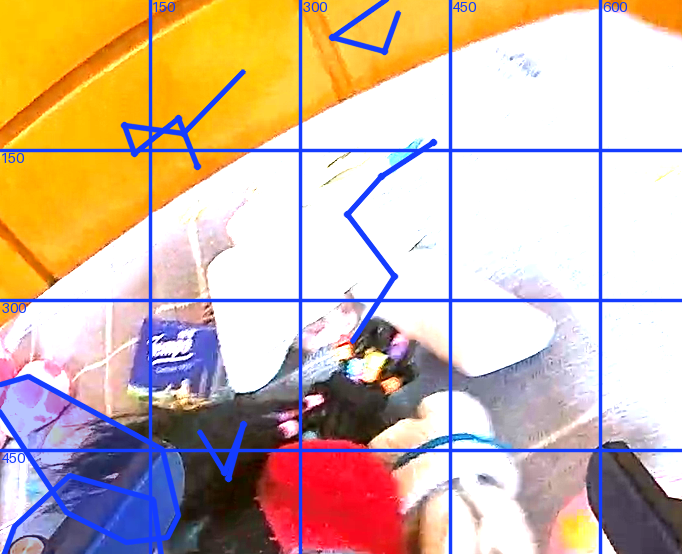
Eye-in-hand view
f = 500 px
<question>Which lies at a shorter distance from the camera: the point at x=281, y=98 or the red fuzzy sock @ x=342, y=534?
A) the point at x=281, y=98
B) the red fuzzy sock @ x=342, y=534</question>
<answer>B</answer>
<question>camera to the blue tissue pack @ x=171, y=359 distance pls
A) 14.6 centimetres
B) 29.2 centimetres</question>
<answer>B</answer>
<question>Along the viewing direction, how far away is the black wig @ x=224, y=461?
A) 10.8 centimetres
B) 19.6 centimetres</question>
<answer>B</answer>
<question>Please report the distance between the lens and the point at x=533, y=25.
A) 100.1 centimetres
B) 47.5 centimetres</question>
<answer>B</answer>
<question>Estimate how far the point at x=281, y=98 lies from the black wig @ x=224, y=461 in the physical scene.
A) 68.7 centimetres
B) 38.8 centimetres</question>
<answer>B</answer>
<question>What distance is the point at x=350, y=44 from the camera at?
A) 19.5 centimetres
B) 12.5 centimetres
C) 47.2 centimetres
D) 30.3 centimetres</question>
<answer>C</answer>
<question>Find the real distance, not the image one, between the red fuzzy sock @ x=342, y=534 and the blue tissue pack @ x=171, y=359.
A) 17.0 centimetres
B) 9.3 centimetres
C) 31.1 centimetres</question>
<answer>A</answer>
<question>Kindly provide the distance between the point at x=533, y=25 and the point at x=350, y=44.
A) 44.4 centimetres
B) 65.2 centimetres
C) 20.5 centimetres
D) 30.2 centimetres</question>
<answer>C</answer>
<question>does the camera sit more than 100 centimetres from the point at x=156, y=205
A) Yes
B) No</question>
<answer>B</answer>
